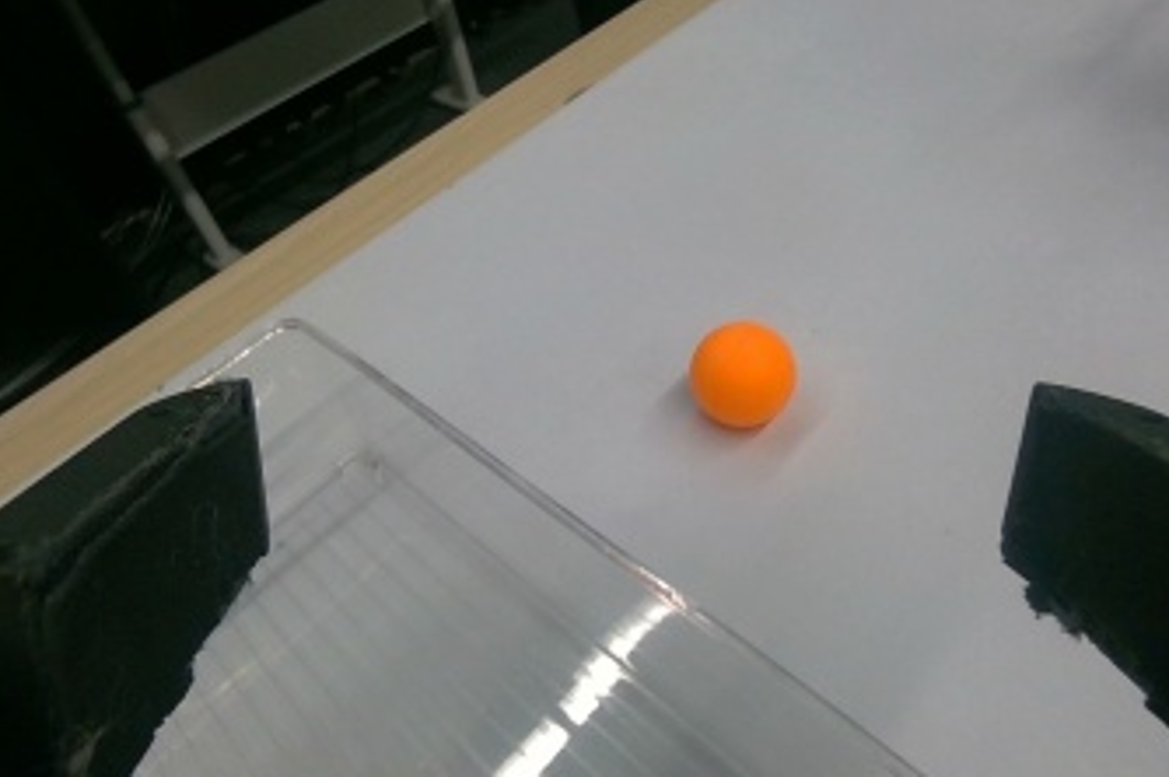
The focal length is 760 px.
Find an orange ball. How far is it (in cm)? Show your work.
Location: (743, 369)
Endpoints: (691, 376), (796, 376)
Span in the image = 796 - 691 = 105 px
True span ≈ 4.0 cm
Depth = focal length · true span / span in the image = 760 · 4.0 / 105 = 29.0 cm
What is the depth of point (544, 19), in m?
2.42
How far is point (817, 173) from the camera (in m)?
0.42
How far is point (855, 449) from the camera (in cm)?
29.1
